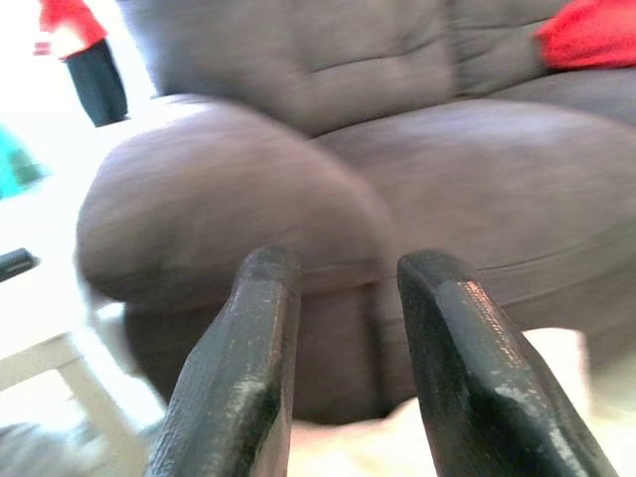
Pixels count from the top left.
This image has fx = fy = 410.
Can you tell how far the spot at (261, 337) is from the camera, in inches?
I'd say 2.4 inches.

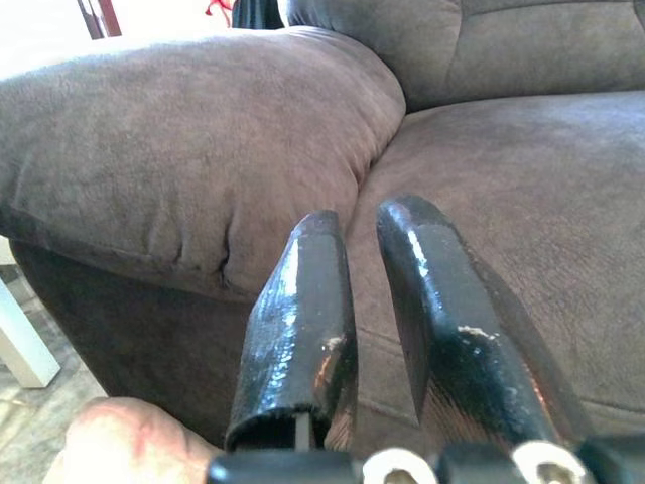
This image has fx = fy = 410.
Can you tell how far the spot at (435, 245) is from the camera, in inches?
I'd say 2.7 inches.

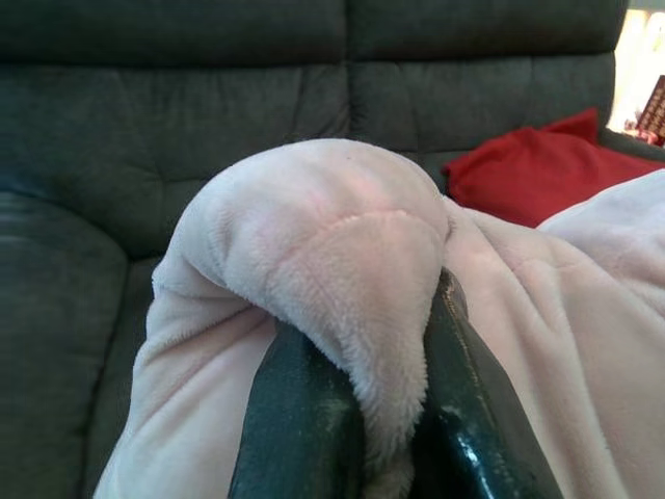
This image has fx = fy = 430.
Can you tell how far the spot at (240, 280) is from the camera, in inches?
I'd say 2.6 inches.

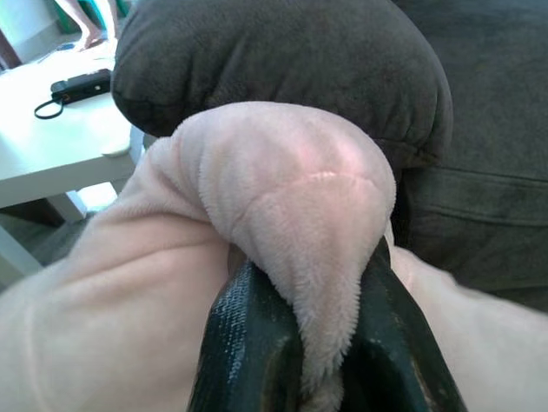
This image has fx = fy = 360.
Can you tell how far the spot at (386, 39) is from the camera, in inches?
I'd say 9.0 inches.

